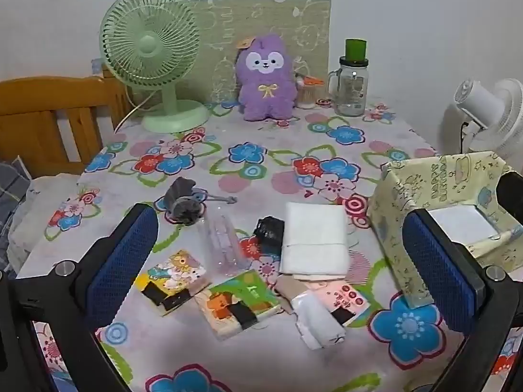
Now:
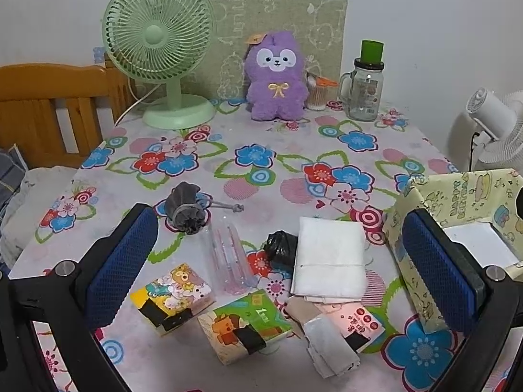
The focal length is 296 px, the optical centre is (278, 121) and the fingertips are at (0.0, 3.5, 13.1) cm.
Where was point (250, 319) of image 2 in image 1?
[241, 295]
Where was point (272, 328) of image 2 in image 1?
[262, 302]
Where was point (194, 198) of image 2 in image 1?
[191, 191]
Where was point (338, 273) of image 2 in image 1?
[322, 252]
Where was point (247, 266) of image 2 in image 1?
[240, 251]
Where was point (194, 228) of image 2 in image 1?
[191, 219]
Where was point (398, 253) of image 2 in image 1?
[382, 234]
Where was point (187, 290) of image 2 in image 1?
[185, 272]
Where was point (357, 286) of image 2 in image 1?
[341, 263]
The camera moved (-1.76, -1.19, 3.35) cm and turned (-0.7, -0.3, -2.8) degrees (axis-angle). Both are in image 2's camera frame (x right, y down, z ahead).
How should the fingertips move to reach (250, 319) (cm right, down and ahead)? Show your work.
Match in image 1: (241, 295)
Lens distortion: too large to triangulate
Depth by eye: about 22.1 cm
Right of the camera: about -2.6 cm
Down from the camera: about 17.7 cm
Offset = (right, down, depth) - fingertips = (-2.6, 17.7, 22.1) - (0.0, 3.5, 13.1) = (-2.6, 14.2, 9.0) cm
Would closing now pinch that exact spot? no
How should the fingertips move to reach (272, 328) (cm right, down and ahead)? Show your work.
Match in image 1: (262, 302)
Lens distortion: too large to triangulate
Depth by eye: about 21.5 cm
Right of the camera: about -0.5 cm
Down from the camera: about 18.3 cm
Offset = (right, down, depth) - fingertips = (-0.5, 18.3, 21.5) - (0.0, 3.5, 13.1) = (-0.5, 14.8, 8.4) cm
Would closing now pinch that exact spot? no
